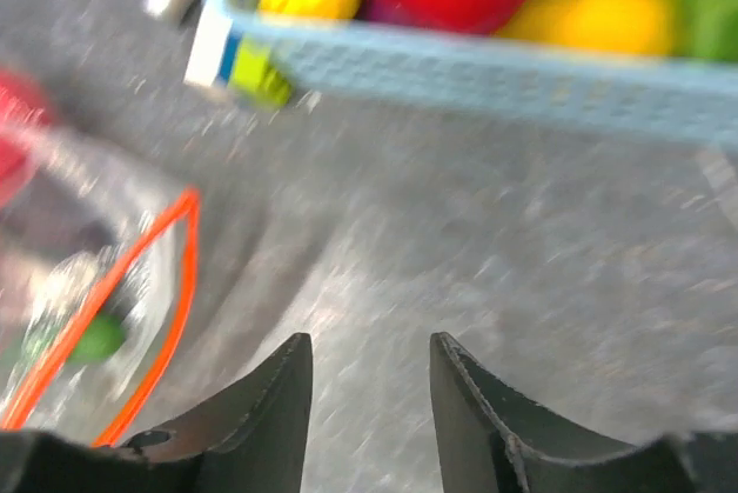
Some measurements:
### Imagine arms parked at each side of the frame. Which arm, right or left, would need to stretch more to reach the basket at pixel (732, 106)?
Left

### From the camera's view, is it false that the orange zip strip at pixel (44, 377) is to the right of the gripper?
Yes

